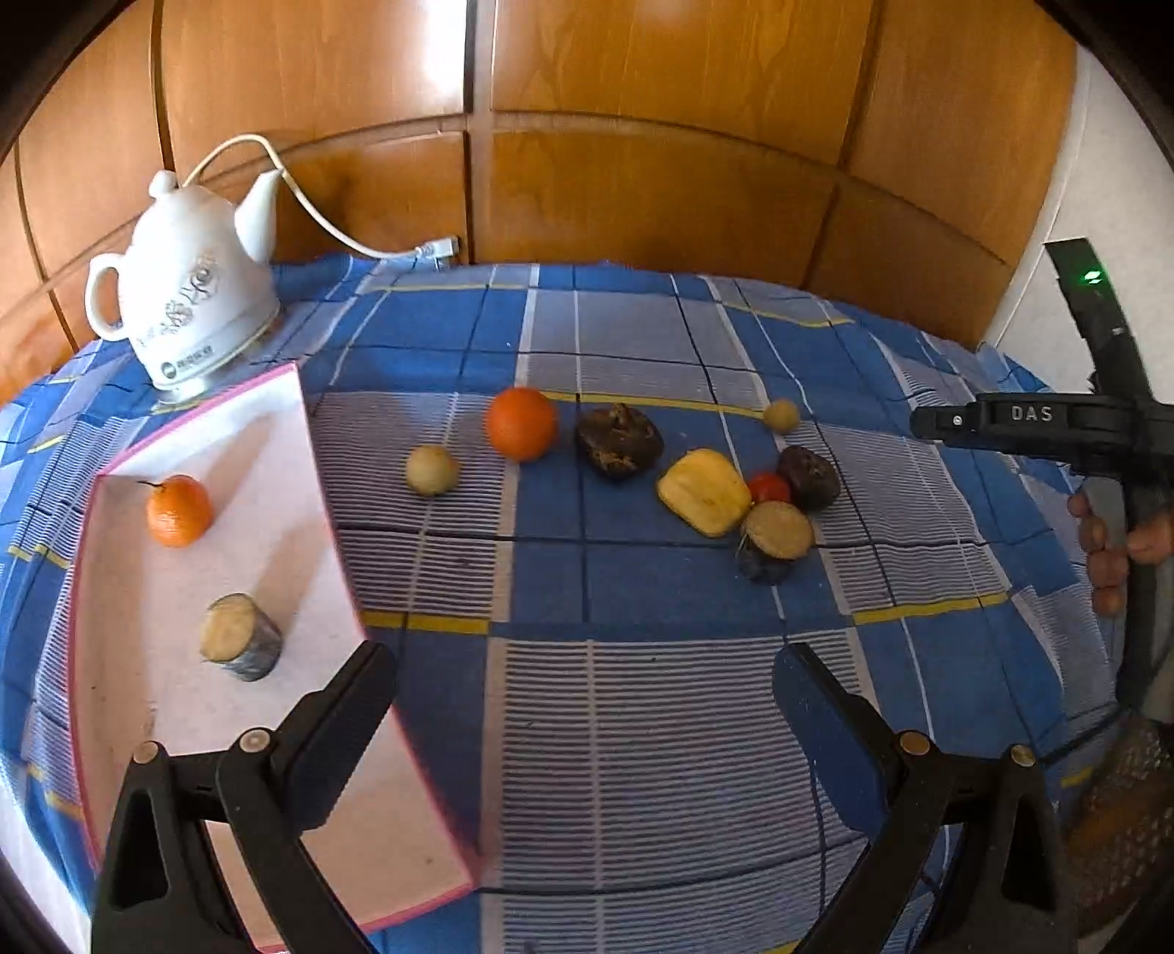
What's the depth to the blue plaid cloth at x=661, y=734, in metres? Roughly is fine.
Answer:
0.16 metres.
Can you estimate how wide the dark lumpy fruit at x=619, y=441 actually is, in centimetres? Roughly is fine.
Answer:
4 centimetres.
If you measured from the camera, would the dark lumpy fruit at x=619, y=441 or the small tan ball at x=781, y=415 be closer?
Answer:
The dark lumpy fruit.
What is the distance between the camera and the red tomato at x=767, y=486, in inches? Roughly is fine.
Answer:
9 inches.
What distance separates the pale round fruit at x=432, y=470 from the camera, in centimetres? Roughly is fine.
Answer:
21 centimetres.
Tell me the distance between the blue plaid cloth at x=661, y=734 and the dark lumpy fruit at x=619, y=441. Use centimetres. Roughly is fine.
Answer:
15 centimetres.
